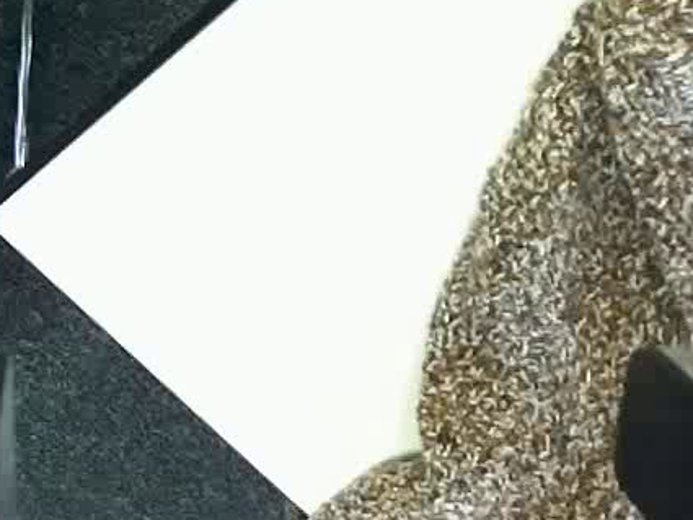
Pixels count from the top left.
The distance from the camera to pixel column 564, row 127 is forty-two centimetres.
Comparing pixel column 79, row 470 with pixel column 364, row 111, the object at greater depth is pixel column 79, row 470.
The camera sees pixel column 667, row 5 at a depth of thirty-seven centimetres.
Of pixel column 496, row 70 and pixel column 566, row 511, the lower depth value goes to pixel column 496, row 70.
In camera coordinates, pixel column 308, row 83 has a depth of forty-three centimetres.
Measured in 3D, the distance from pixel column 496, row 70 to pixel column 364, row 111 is five centimetres.
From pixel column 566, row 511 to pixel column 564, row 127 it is seventeen centimetres.
